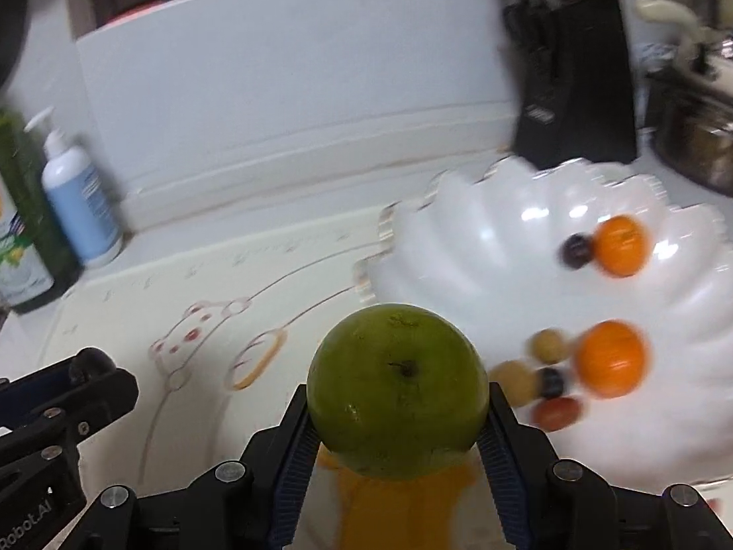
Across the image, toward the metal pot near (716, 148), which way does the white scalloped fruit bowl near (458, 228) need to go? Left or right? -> Right
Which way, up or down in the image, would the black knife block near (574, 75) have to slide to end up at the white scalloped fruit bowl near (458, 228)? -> Down
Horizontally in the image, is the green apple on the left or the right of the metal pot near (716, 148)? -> Left
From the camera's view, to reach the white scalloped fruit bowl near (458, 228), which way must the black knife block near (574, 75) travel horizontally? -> Left
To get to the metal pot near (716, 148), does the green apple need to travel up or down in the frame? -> Up
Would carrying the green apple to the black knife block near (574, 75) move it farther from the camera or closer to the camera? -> Farther
